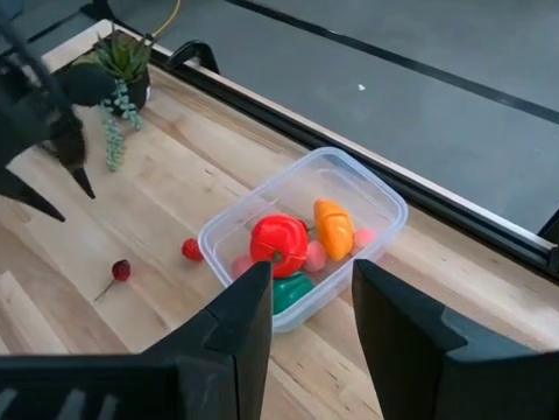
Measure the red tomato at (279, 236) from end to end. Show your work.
Actual size ≈ 5.8 cm
Edges: (274, 275), (283, 215)
Size in pixels = sqrt((283 - 274)^2 + (275 - 215)^2) = 61 px
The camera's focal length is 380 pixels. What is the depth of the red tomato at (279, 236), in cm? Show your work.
Depth = focal length * actual size / size in pixels = 380 * 5.8 / 61 = 36.1 cm
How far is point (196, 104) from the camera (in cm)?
60.0
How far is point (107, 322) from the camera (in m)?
0.41
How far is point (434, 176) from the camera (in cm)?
160.2
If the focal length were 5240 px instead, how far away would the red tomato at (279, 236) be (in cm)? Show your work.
Depth = focal length * actual size / size in pixels = 5240 * 5.8 / 61 = 498.2 cm
